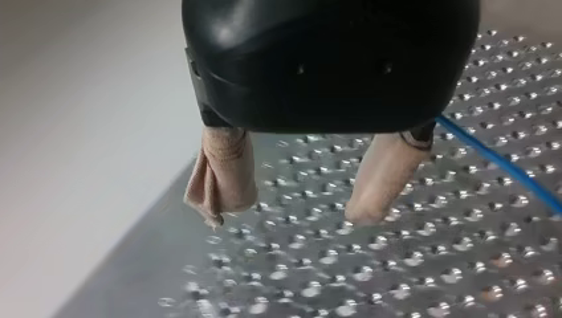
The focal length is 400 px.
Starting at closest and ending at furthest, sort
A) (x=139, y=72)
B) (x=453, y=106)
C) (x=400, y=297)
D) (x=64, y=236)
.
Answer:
1. (x=400, y=297)
2. (x=64, y=236)
3. (x=453, y=106)
4. (x=139, y=72)

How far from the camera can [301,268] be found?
0.712ft

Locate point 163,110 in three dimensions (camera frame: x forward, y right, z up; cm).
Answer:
(30.3, -9.1, 4.6)

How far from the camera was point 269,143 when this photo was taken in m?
0.27

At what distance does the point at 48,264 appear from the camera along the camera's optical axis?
0.23 m

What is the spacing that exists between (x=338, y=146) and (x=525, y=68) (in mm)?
157

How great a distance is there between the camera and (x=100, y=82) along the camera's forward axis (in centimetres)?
32.9

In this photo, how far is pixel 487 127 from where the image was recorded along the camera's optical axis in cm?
26.7

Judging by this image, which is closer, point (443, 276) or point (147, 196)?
point (443, 276)

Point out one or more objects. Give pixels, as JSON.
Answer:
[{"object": "cable", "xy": [504, 164]}]

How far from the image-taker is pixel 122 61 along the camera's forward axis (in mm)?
344

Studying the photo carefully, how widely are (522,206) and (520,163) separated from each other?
0.03 m

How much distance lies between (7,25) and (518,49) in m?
0.47

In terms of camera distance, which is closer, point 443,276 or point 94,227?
point 443,276

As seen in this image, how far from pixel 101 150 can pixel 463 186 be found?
9.43 inches

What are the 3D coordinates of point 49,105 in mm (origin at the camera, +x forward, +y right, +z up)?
(317, -185, 52)

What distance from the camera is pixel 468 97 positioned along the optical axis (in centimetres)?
28.6

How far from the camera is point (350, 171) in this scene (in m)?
0.25
